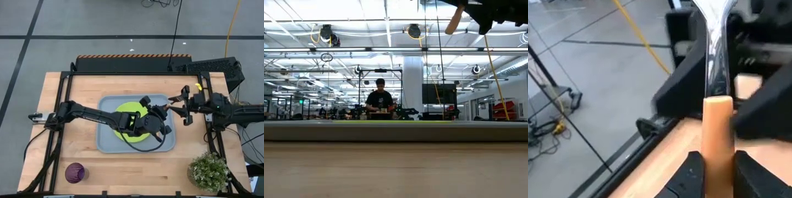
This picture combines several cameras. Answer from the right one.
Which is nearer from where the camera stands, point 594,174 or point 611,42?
point 594,174

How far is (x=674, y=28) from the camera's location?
0.674 feet

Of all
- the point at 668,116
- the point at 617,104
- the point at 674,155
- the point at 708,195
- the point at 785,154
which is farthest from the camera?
the point at 617,104

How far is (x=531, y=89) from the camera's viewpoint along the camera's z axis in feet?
10.92

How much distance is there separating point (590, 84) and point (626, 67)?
1.489 feet

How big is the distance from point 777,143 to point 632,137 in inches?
68.85

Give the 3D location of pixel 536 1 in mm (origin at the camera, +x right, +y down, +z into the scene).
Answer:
(-2797, -2211, 6759)

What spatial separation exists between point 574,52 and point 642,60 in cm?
158.6

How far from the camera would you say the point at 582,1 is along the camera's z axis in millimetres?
6652

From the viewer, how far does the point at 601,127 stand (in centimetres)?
242.3

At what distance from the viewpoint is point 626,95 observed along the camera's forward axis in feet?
8.97

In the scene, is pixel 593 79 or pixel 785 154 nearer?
pixel 785 154

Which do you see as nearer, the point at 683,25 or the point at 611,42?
the point at 683,25

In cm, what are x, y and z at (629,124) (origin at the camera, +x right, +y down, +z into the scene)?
(-24.8, 21.4, 231.4)

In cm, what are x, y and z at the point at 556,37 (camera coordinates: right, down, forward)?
(-180.4, -106.8, 513.4)

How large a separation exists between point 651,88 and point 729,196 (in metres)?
2.59

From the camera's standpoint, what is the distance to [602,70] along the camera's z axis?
136.59 inches

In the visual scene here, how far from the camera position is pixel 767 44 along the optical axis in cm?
15.4

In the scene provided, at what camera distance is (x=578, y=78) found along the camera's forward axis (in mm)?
3493

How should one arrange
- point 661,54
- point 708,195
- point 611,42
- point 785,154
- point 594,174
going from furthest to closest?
1. point 611,42
2. point 661,54
3. point 594,174
4. point 785,154
5. point 708,195

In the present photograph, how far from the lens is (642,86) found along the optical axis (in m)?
2.77

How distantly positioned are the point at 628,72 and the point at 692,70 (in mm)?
3077

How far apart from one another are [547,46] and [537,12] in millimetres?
2051
